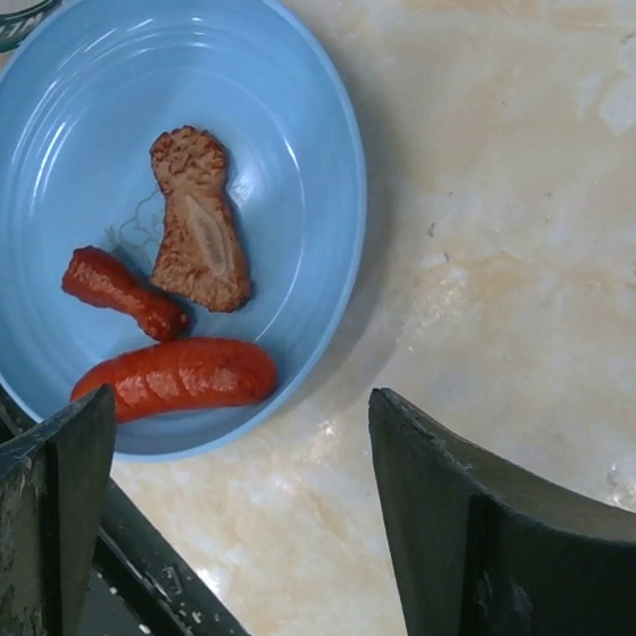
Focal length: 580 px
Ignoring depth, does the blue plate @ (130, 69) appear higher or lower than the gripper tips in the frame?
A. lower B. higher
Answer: B. higher
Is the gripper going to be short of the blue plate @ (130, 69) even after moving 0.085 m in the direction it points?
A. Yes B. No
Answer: A. Yes
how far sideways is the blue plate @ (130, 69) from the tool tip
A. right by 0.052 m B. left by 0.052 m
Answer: B. left by 0.052 m
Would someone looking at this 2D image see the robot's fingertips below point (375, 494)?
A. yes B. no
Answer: B. no
